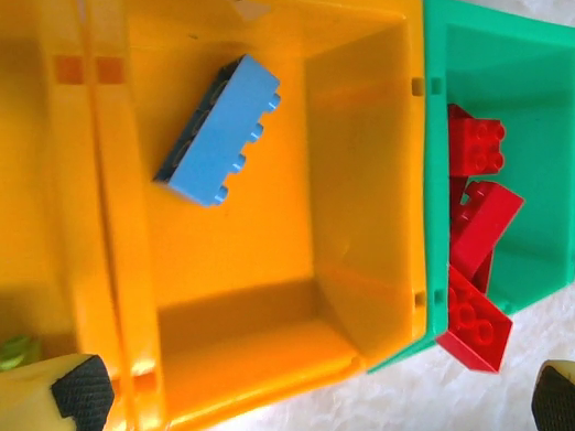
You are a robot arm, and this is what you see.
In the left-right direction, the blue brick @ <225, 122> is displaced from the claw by 0.039 m left.
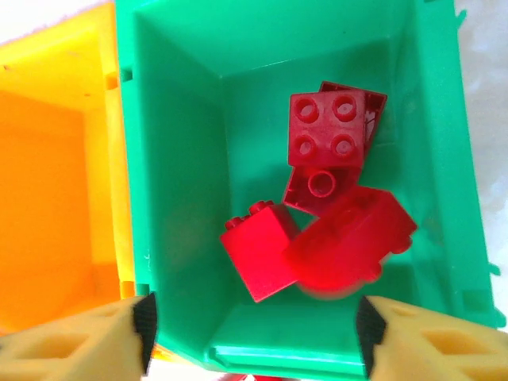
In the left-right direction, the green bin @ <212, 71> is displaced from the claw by 0.025 m left.
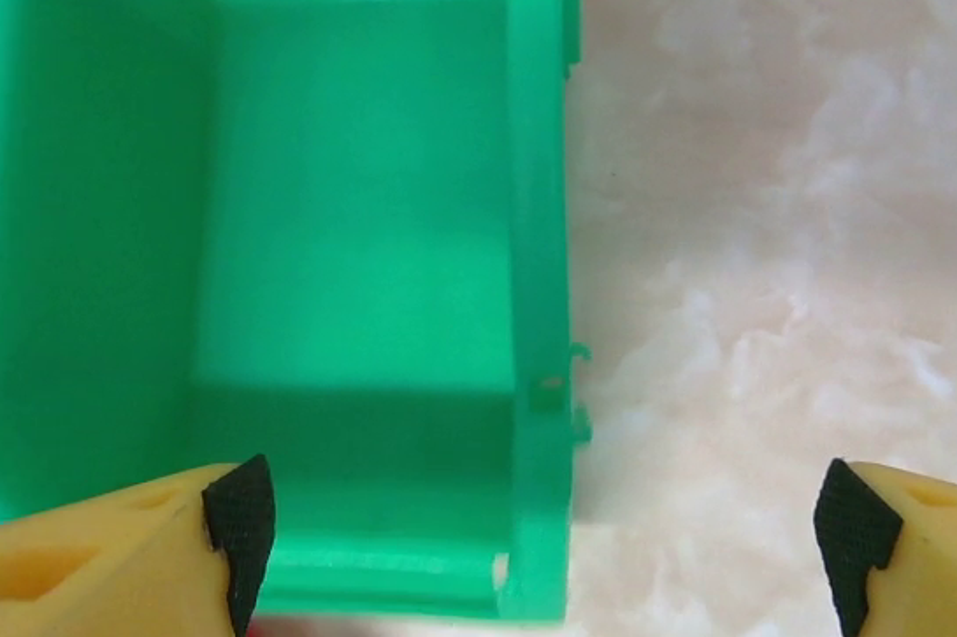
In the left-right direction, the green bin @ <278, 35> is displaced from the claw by 0.080 m left.
